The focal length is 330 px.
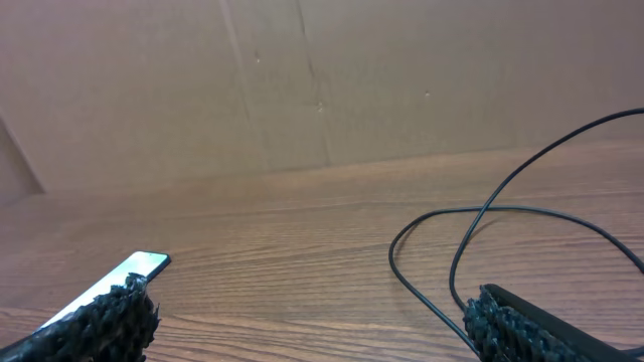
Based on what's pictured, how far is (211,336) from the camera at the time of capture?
1.073 feet

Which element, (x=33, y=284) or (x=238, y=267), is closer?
(x=238, y=267)

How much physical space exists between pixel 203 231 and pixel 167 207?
0.16m

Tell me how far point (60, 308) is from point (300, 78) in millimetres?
496

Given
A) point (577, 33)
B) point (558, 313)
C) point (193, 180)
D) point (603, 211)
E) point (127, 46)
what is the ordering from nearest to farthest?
1. point (558, 313)
2. point (603, 211)
3. point (577, 33)
4. point (127, 46)
5. point (193, 180)

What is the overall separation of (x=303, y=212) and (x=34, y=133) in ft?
2.50

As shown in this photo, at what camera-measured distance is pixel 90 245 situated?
561 mm

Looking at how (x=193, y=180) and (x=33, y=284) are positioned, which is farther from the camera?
(x=193, y=180)

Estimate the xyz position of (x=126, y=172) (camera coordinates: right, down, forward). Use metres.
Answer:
(-0.468, -0.017, 0.788)

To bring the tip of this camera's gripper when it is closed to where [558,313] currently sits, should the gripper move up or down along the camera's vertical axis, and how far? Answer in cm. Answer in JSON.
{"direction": "down", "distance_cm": 7.8}

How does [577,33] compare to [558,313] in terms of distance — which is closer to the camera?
[558,313]

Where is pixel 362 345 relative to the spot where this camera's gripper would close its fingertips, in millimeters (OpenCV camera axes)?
(38, 110, 189)

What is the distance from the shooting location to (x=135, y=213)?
0.65 metres

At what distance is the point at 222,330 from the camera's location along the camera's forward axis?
1.089 feet

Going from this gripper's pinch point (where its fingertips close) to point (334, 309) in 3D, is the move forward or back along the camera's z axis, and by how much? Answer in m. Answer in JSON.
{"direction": "forward", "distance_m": 0.231}

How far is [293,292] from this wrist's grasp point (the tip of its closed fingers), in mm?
281

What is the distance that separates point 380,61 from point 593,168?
34.7 centimetres

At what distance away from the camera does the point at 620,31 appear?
459mm

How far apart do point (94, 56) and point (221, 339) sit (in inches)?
25.88

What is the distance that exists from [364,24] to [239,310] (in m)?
0.46

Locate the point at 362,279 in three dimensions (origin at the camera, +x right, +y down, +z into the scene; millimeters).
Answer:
(48, 108, 355)

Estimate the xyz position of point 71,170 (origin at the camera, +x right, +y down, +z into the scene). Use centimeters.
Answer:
(-63.4, -2.3, 83.0)

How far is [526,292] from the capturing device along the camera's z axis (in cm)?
29.6

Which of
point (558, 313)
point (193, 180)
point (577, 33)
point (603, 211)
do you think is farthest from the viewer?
point (193, 180)

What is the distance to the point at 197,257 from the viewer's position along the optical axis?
458 mm

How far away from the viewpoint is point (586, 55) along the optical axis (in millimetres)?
479

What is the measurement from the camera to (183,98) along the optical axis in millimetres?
666
